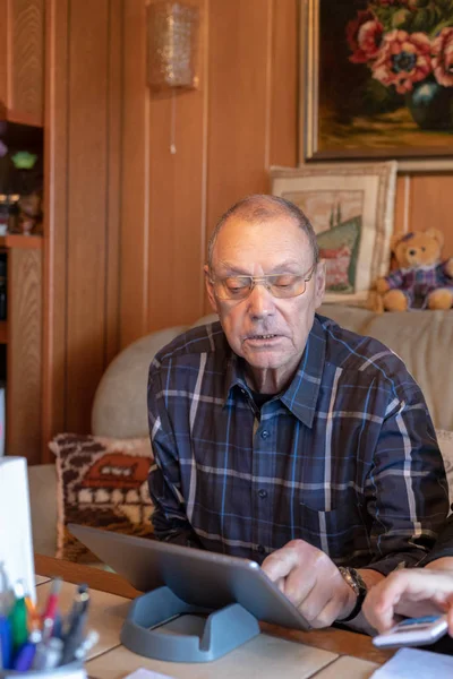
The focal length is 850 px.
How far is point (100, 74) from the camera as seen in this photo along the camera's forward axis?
3102 mm

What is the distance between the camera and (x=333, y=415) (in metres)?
1.40

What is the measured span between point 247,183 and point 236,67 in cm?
41

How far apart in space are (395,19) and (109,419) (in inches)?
58.7

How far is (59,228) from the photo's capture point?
2.95 meters

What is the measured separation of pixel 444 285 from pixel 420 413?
1169mm

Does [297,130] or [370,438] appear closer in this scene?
[370,438]

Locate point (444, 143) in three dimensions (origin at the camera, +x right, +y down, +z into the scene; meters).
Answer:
(0.65, -0.59, 2.55)

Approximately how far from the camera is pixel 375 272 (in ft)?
8.58

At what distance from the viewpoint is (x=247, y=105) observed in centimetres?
299

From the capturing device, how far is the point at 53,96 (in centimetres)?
288

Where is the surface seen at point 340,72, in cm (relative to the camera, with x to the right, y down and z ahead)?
(37, -86, 273)

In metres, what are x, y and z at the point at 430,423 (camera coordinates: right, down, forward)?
(0.33, 0.14, 1.37)

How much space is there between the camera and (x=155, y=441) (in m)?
1.52

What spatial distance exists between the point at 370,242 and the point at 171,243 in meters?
0.86

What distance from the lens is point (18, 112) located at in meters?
2.81

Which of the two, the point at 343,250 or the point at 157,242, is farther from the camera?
the point at 157,242

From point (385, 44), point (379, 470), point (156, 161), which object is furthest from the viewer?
point (156, 161)

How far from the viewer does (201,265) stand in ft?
10.2

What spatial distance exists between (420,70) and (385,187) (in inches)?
14.0

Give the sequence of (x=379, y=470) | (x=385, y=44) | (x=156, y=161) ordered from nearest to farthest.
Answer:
(x=379, y=470)
(x=385, y=44)
(x=156, y=161)

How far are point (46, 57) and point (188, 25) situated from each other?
51 cm

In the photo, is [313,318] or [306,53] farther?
[306,53]
